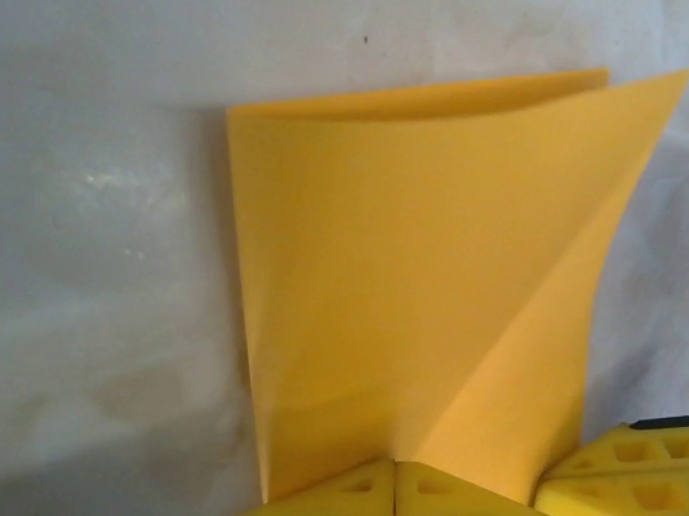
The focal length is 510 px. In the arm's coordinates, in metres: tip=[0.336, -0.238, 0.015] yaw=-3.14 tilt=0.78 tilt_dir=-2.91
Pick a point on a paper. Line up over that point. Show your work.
Paper: pixel (426, 228)
Going straight down, the gripper lands at: (388, 482)
Offset right in the image ~ 0.006 m
Offset up in the image ~ 0.047 m
Image right, in the arm's axes = (cos(yaw), sin(yaw)) = (cos(-3.14), sin(-3.14)) = (-1.000, -0.002)
Image up, in the arm's axes = (-sin(yaw), cos(yaw)) = (0.002, -1.000)
Move = offset right * image right + offset up * image up = 0.006 * (-1.000, -0.002) + 0.047 * (0.002, -1.000) = (-0.006, -0.047) m
New position = tip + move = (0.336, -0.238) + (-0.006, -0.047) = (0.330, -0.285) m
Distance to move = sqrt((-0.006)**2 + (-0.047)**2) = 0.047 m
Lined up to begin with (within 0.02 m)? 0.047 >= 0.02, so no
